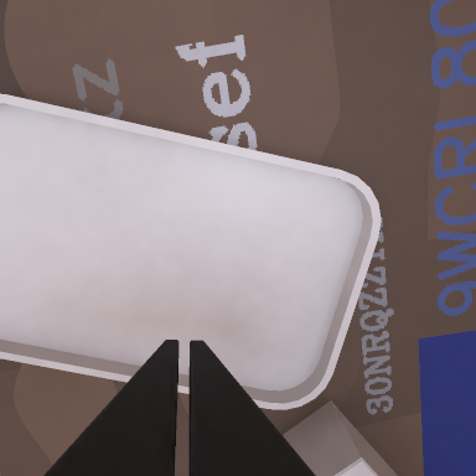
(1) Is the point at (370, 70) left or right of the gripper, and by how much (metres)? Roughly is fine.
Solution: It's 0.07 metres right.
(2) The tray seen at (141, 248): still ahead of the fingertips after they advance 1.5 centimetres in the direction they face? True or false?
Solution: True.
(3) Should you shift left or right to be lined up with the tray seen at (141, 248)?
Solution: Left, I think.
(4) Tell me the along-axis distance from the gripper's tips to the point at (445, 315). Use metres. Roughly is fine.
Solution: Still 0.03 metres.
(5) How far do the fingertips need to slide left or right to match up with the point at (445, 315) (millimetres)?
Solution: Estimate: 111 millimetres right.
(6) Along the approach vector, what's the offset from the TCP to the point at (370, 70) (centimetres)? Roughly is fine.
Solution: Something like 3 centimetres.
